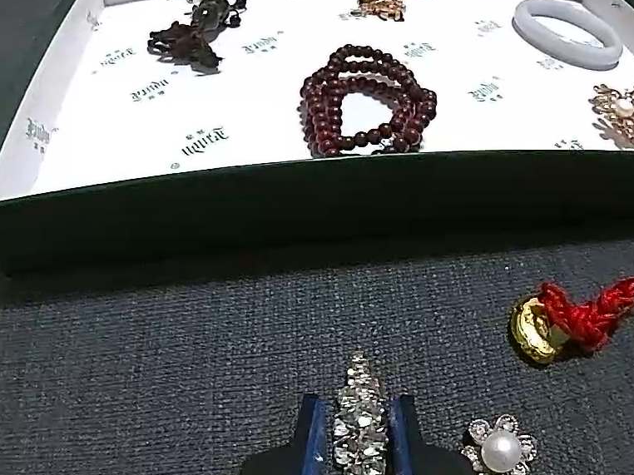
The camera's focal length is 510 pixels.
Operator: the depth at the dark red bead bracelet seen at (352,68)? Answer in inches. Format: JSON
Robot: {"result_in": 7.8}
